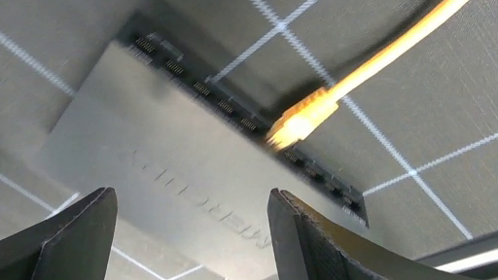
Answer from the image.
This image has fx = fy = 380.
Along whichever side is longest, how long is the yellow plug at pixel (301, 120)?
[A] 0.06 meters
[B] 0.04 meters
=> [B] 0.04 meters
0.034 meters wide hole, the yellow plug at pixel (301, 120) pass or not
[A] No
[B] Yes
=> [B] Yes
